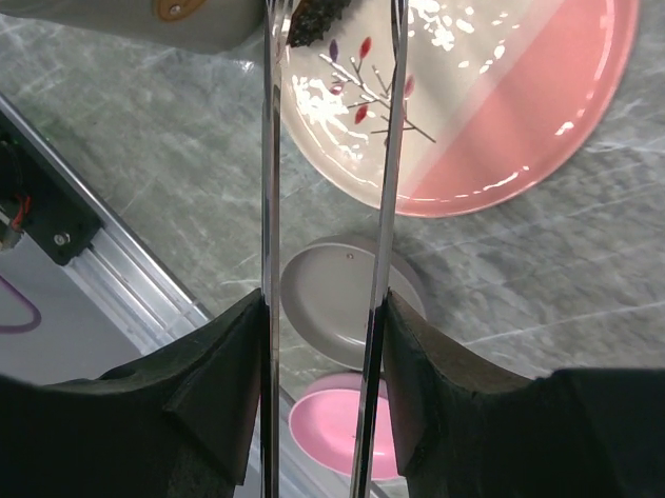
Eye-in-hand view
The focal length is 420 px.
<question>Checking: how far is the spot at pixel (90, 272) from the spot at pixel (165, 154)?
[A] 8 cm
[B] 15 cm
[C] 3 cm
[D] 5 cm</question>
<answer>B</answer>
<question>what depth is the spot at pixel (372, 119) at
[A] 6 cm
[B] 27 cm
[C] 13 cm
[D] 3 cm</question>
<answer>B</answer>
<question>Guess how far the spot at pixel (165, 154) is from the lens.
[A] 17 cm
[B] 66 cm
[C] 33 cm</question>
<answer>C</answer>
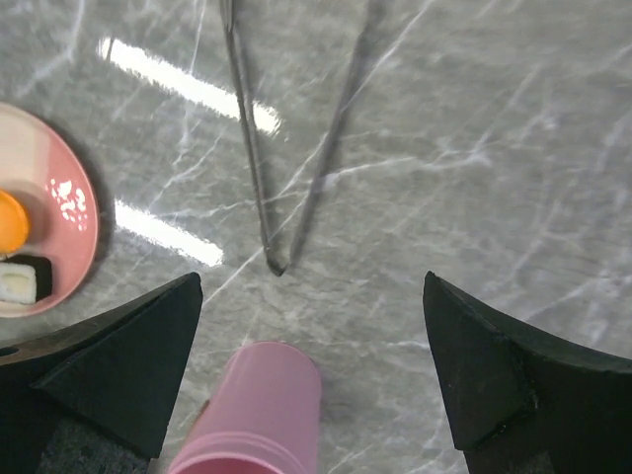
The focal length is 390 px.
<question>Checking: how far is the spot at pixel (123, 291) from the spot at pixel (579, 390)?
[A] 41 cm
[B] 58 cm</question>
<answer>A</answer>
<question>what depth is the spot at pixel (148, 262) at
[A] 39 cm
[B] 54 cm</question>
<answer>A</answer>
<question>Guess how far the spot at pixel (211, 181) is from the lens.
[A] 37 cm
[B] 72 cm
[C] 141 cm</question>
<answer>A</answer>
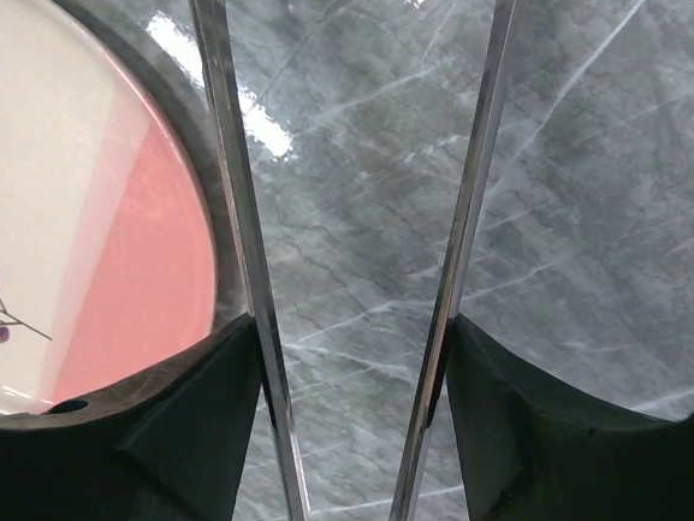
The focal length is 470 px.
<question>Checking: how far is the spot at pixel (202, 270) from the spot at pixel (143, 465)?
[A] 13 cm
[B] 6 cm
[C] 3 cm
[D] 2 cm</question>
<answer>A</answer>
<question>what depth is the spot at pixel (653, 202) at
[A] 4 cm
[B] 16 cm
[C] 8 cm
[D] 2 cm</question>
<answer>B</answer>
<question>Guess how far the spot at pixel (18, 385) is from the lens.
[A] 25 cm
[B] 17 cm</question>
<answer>A</answer>
